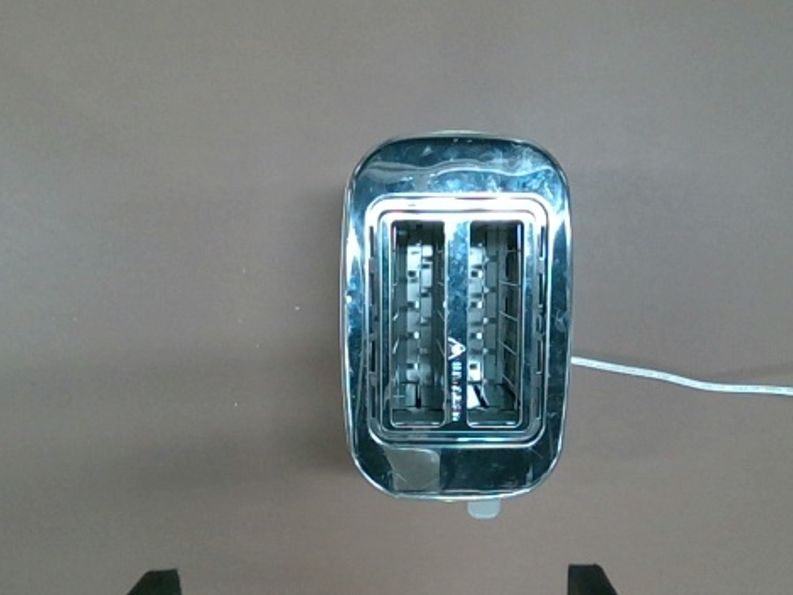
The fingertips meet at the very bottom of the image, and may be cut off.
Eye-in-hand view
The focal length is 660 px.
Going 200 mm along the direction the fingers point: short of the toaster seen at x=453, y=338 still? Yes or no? yes
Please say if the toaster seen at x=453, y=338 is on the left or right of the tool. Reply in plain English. Relative to my fingers, the toaster seen at x=453, y=338 is on my right.
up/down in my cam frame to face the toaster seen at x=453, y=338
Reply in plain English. Seen from the hand camera, aiming at the toaster seen at x=453, y=338 calls for a shift up.
